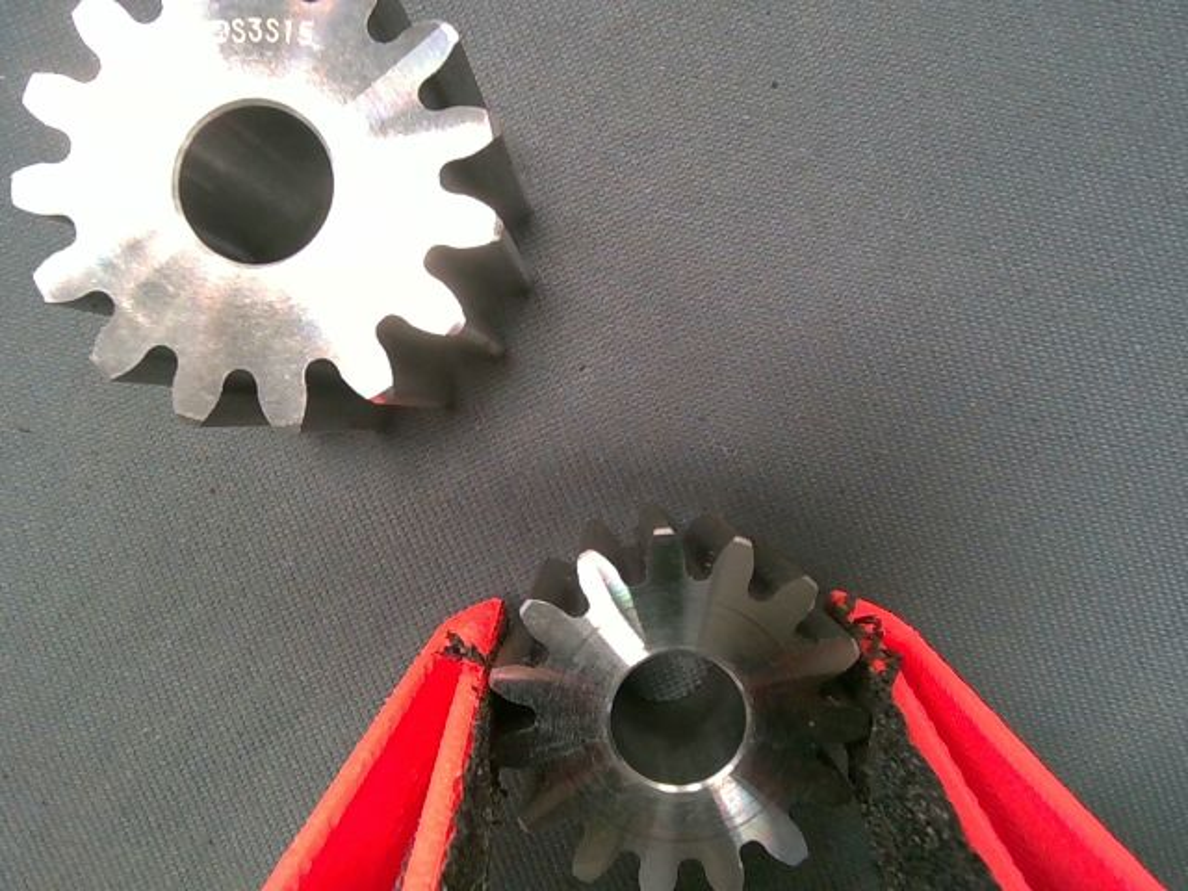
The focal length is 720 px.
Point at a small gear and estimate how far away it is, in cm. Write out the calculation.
Position in the image: (682, 728)
Edges: (511, 701), (849, 701)
Apparent size = 849 - 511 = 338 px
Actual size: about 3.8 cm
Depth = focal length * actual size / apparent size = 720 * 3.8 / 338 = 8.1 cm
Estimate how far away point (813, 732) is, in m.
0.078
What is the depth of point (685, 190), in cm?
9.8
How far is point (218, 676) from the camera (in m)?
0.101
